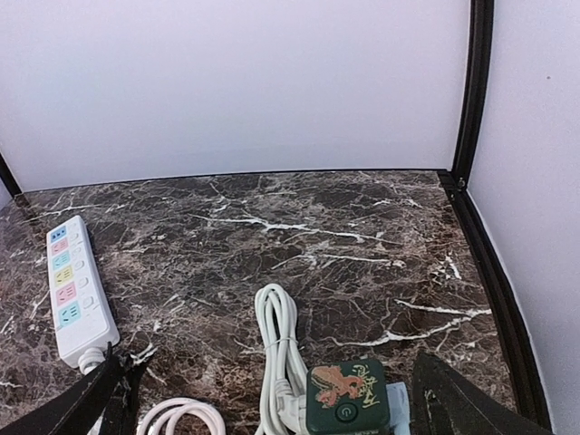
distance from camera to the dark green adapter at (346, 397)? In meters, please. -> 0.183m
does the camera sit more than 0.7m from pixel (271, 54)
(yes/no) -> no
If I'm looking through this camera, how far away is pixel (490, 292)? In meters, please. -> 0.308m
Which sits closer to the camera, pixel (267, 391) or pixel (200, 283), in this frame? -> pixel (267, 391)
